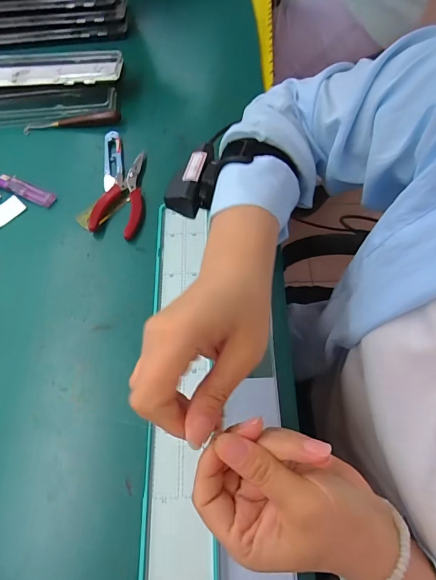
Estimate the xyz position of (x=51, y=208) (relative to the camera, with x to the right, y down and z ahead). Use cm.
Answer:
(-19.6, -9.7, 44.4)

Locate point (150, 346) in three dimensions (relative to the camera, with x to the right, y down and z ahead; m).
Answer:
(-0.037, 0.030, 0.211)

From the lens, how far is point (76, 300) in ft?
1.285

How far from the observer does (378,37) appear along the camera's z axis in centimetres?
81.3

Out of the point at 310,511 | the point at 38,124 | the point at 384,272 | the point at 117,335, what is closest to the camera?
the point at 310,511

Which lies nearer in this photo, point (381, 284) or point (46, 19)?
point (381, 284)

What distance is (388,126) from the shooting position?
26.9 cm

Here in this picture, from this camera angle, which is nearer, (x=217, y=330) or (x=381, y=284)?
(x=217, y=330)

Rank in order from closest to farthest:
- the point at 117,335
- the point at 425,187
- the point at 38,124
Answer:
1. the point at 425,187
2. the point at 117,335
3. the point at 38,124

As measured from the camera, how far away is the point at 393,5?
771mm

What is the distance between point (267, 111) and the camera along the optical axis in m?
0.331

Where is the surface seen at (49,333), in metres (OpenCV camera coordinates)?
(-0.165, 0.042, 0.376)

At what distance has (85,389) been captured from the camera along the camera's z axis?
0.353 meters

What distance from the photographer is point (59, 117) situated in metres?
0.495

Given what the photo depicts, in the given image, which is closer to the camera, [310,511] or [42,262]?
[310,511]

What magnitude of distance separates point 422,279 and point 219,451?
0.168 m

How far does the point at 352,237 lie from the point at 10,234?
0.455 metres

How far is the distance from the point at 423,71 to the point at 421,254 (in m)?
0.120

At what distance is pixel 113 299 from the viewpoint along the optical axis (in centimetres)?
39.1

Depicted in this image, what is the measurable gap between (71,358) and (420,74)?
362mm

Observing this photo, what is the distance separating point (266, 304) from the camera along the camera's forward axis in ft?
0.759

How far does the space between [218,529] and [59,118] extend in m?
0.501

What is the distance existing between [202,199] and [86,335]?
0.173 metres
